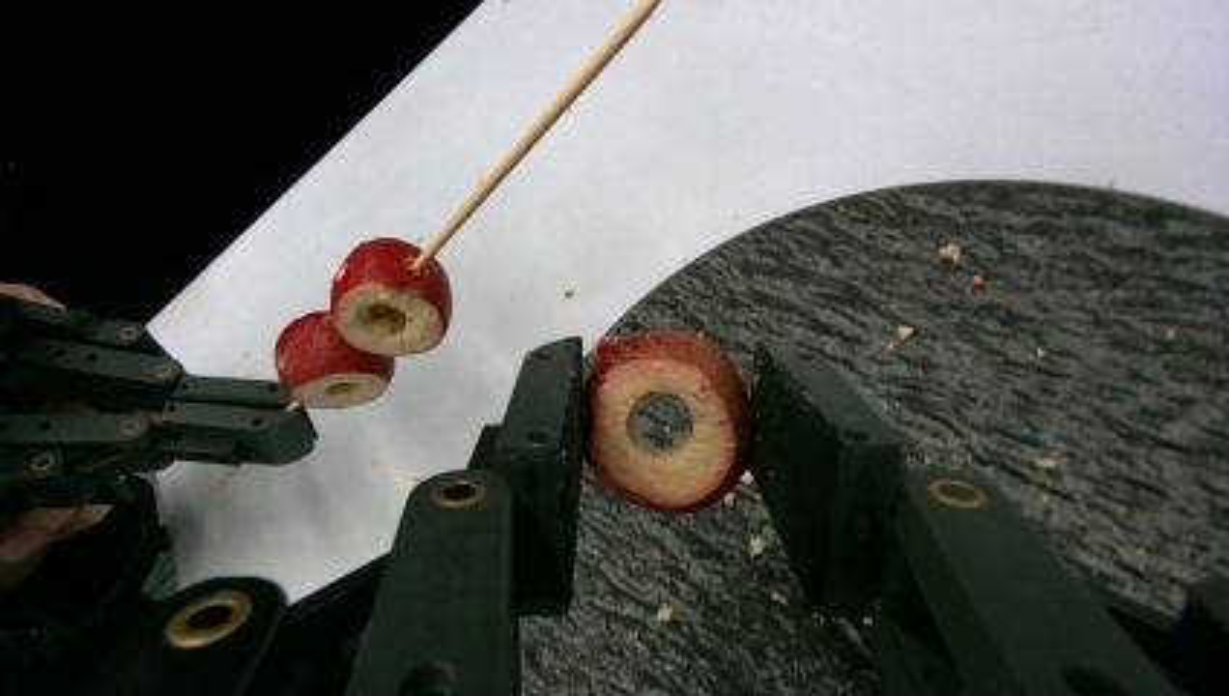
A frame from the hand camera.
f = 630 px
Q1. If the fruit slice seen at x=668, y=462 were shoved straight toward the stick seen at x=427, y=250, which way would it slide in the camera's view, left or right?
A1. left

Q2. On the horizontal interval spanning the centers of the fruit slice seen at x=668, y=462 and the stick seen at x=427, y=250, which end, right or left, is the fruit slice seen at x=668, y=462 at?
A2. right

